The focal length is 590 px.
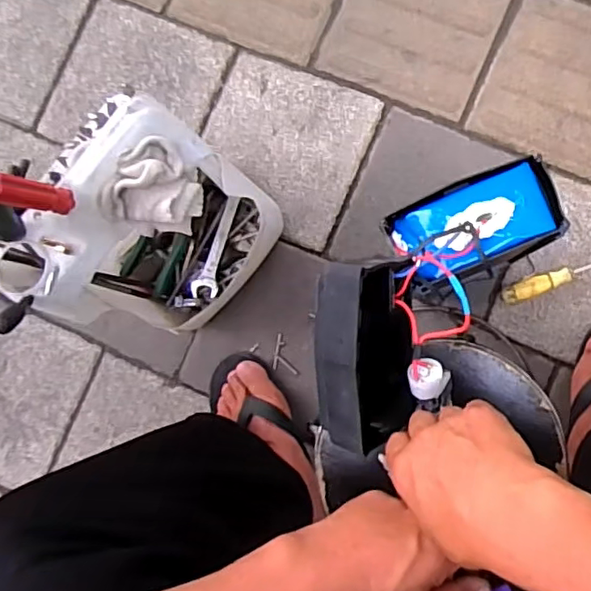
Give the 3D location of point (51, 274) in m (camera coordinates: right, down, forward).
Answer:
(-0.222, -0.023, 0.589)

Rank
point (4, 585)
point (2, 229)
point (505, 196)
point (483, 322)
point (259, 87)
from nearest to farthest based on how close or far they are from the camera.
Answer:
point (4, 585) < point (505, 196) < point (2, 229) < point (483, 322) < point (259, 87)

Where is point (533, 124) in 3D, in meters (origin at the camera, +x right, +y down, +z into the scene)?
(0.346, -0.250, 0.793)

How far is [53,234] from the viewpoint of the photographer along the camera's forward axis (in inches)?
23.03

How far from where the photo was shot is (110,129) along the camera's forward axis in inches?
21.67

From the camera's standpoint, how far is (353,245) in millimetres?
858

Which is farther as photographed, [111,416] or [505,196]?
[111,416]

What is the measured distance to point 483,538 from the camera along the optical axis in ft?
1.148

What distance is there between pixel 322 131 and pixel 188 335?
358mm

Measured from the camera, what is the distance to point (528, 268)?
794mm

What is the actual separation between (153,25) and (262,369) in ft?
1.837

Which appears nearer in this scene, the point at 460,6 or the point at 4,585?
the point at 4,585

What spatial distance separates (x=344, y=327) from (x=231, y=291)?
42.1cm

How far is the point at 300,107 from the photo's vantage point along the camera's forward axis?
871mm

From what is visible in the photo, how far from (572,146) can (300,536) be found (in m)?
0.648

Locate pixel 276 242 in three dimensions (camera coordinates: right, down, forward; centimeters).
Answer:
(-2.1, -7.8, 84.6)

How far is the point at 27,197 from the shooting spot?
511 mm

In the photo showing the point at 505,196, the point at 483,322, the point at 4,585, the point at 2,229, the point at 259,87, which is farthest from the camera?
the point at 259,87

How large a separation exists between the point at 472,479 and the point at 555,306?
0.495 metres

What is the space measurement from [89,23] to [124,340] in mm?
502

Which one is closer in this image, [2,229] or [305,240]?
[2,229]

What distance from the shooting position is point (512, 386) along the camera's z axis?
20.91 inches

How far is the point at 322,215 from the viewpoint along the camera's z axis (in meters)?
0.860
